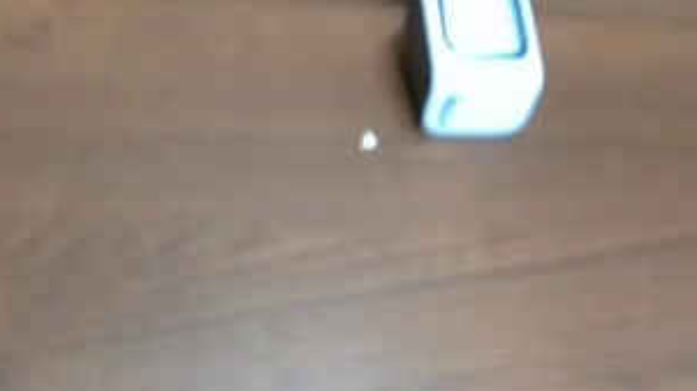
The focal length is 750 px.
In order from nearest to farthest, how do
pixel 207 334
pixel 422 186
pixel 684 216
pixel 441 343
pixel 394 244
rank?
pixel 207 334
pixel 441 343
pixel 394 244
pixel 422 186
pixel 684 216

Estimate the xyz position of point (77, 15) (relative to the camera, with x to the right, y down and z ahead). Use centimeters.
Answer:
(-22.3, -14.8, 59.8)

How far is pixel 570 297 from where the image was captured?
0.547 meters

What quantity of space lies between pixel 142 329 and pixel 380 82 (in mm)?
293

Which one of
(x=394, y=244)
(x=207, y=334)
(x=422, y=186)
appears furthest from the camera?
(x=422, y=186)

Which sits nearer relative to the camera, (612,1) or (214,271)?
(214,271)

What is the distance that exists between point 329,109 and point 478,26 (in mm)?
131

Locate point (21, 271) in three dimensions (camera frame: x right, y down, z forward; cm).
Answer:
(-20.5, 4.8, 45.7)

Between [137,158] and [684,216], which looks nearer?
[137,158]

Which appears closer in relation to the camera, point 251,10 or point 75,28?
point 75,28

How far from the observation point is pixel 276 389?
45.4 cm

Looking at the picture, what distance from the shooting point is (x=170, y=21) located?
24.28 inches

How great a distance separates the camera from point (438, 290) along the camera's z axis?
524 millimetres

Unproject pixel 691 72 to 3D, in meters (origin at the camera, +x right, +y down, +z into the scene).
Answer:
(0.325, -0.118, 0.738)

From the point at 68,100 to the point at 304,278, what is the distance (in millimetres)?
223

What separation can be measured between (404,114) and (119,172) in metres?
0.232

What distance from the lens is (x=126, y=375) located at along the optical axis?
43.6cm

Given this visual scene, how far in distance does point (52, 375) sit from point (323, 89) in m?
0.306

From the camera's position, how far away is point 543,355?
514mm

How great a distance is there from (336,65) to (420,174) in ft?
0.403

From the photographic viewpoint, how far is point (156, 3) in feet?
2.055

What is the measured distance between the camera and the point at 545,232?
1.891ft

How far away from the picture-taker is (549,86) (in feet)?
2.228
